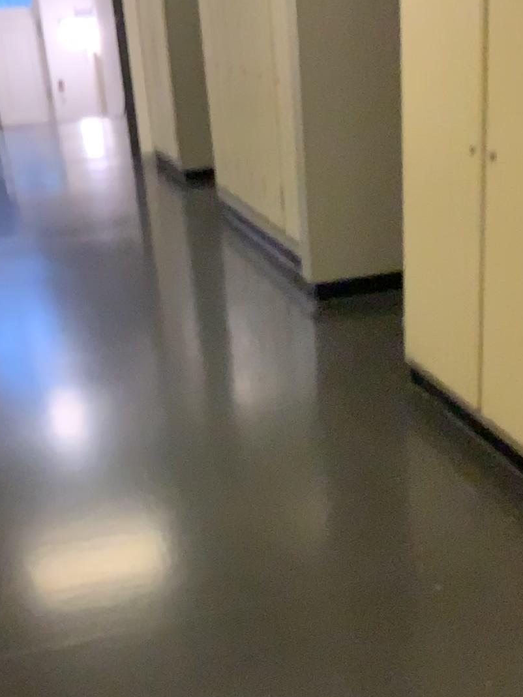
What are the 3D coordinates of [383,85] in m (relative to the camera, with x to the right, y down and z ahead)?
(0.57, -1.22, 5.00)

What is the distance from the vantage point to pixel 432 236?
352 centimetres

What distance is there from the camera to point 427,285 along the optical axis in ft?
11.9

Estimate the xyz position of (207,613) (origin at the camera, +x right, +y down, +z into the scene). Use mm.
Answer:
(-137, 666, 2594)

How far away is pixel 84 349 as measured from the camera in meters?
4.64

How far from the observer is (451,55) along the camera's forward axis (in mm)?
3197

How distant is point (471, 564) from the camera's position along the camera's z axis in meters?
2.72

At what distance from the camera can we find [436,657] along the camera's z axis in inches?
92.5

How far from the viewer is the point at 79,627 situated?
101 inches

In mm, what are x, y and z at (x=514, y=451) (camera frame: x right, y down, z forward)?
(773, 314, 3174)

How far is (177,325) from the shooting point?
4842 mm

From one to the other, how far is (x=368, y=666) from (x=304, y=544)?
59 cm

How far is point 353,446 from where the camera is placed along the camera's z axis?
3504mm
